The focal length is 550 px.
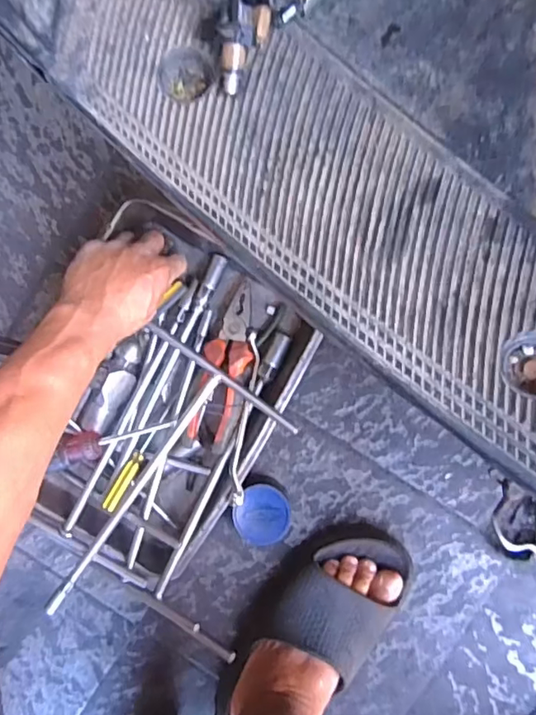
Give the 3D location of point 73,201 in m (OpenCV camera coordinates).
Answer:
(-0.216, -0.172, 0.594)

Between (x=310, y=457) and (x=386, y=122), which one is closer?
(x=386, y=122)

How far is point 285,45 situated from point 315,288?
0.149 metres

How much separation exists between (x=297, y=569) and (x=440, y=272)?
380mm

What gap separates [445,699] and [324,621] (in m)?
0.184

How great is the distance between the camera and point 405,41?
0.332m

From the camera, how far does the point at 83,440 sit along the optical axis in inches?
21.28

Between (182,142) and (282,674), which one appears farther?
(282,674)

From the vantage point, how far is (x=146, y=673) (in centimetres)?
59.6

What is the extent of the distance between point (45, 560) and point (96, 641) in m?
0.109

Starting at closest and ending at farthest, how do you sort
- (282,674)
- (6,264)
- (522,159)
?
(522,159) < (282,674) < (6,264)

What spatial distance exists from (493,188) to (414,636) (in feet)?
1.590

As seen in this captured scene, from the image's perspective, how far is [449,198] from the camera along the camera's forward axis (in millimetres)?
319

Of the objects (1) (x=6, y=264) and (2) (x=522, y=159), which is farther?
(1) (x=6, y=264)

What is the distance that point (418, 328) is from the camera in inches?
12.24

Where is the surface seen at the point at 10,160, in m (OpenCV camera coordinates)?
(-0.287, -0.218, 0.593)

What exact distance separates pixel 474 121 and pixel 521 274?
9.1 cm

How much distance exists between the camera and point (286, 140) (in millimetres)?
334

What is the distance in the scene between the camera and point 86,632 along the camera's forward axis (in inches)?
23.50

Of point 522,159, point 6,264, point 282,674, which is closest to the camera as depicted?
point 522,159

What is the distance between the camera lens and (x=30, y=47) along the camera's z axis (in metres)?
0.312

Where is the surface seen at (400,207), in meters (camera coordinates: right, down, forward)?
(0.075, -0.085, 0.323)

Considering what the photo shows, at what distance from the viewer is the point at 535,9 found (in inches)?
12.86
